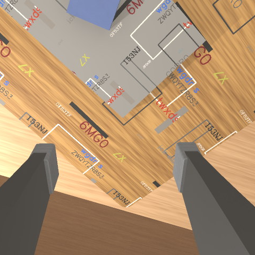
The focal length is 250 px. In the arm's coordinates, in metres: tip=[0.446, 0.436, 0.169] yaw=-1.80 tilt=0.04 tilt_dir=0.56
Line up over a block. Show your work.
Block: pixel (94, 11)
Spot straight below the gripper: (120, 66)
Gap right in the picture: about -0.029 m
Gap up in the picture: about 0.069 m
Picture right, in the arm's axes = (cos(yaw), sin(yaw)) = (cos(-1.80), sin(-1.80)) = (-0.227, -0.974)
Picture up, in the arm's axes = (-sin(yaw), cos(yaw)) = (0.974, -0.227)
Move = gap right * picture right + gap up * picture up = -0.029 * (-0.227, -0.974) + 0.069 * (0.974, -0.227) = (0.074, 0.013) m
Goal = tip + move = (0.446, 0.436) + (0.074, 0.013) = (0.520, 0.449) m
Distance to move = sqrt(0.074^2 + 0.013^2) = 0.075 m
Lined up already (within 0.02 m)? 0.075 >= 0.02, so no
